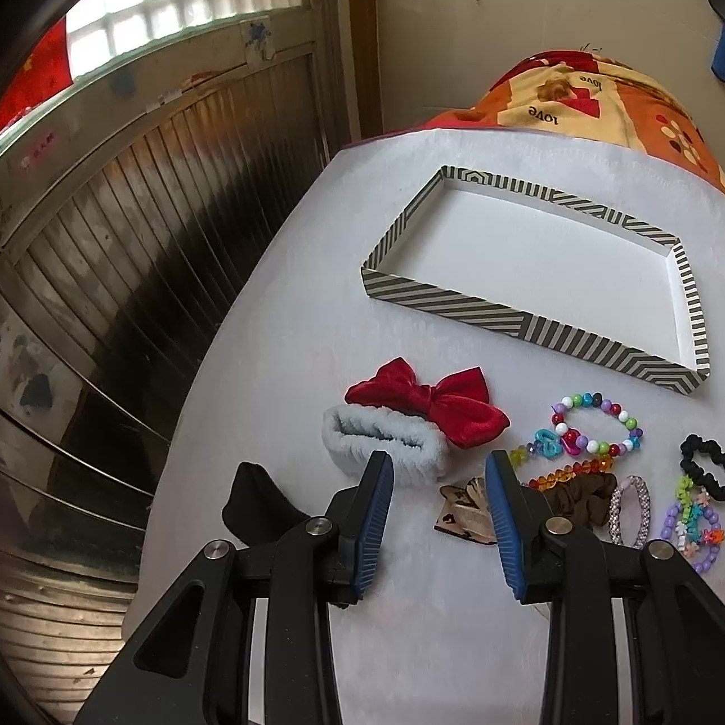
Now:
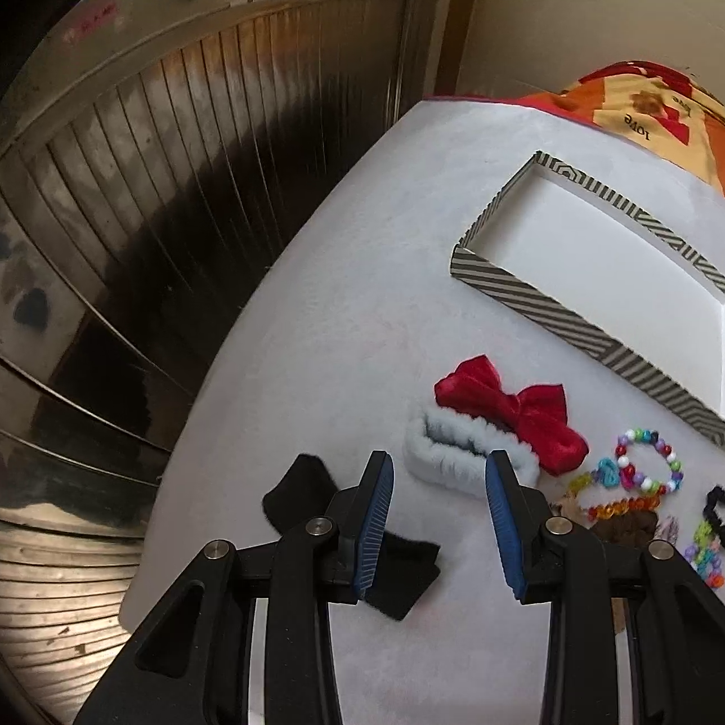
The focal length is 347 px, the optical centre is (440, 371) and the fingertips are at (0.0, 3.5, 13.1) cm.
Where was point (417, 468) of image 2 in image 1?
[336, 460]
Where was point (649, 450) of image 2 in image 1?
[594, 413]
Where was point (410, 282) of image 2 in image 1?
[334, 312]
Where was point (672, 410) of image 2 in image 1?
[617, 369]
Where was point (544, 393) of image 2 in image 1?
[459, 378]
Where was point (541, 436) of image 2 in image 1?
[453, 416]
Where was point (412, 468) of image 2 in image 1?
[336, 461]
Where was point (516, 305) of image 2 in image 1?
[429, 308]
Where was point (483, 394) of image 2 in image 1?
[394, 389]
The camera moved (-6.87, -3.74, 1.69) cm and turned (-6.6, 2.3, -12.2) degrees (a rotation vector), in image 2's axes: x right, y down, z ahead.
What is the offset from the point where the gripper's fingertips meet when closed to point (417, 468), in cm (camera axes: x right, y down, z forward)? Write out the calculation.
In image 1: (336, 460)
Lens distortion: small
Corrected for the turn = (336, 460) rotated by (6.6, -2.3, 12.2) degrees = (311, 395)
Shift in x = 311 - 417 = -106 px
Pixels from centre = 311 - 440 = -129 px
Depth = (focal length · move right - pixels from centre · move ahead) / shift = (347 · (-6.87) - (-129) · 1.69) / (-106) = (-2383.89 - (-218.01)) / (-106) = -2165.88 / (-106) = 20.4 cm
Right of the camera = (x - centre x) · depth / focal length = (417 - 440) · 20.4 / 347 = -1.4 cm
Down from the camera = (y - centre y) · depth / focal length = (468 - 371) · 20.4 / 347 = 5.7 cm
Offset = (right, down, depth) - fingertips = (-1.4, 5.7, 20.4) - (0.0, 3.5, 13.1) = (-1.4, 2.2, 7.3) cm
Would the fingertips close on that exact spot? no
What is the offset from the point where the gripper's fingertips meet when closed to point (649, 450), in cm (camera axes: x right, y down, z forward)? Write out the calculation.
In image 1: (594, 413)
Lens distortion: too large to triangulate
Depth ≈ 25.0 cm
Right of the camera ≈ 17.7 cm
Down from the camera ≈ 6.7 cm
Offset = (right, down, depth) - fingertips = (17.7, 6.7, 25.0) - (0.0, 3.5, 13.1) = (17.7, 3.2, 11.9) cm
Would the fingertips close on that exact spot? no
